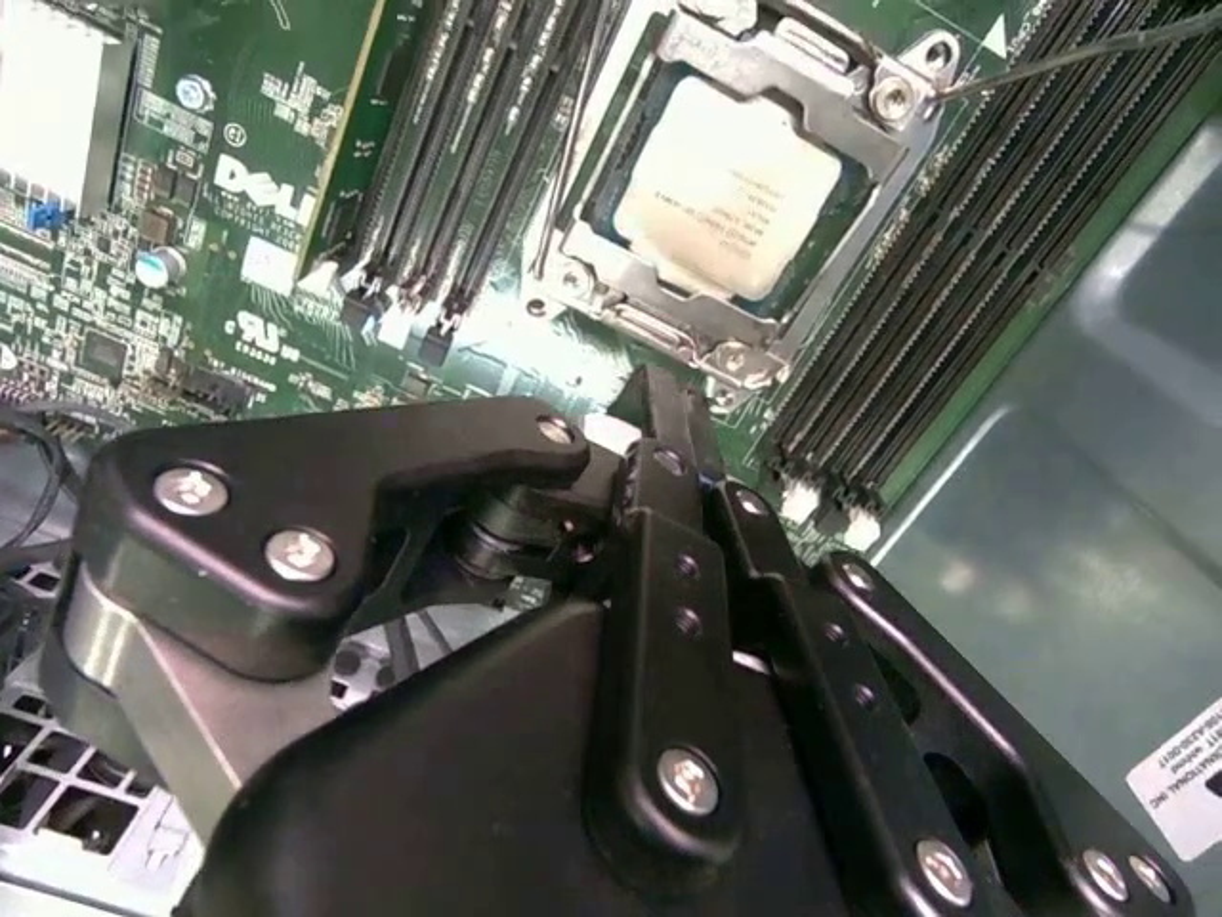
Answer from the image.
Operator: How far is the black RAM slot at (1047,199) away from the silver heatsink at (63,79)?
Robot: 23.0 cm.
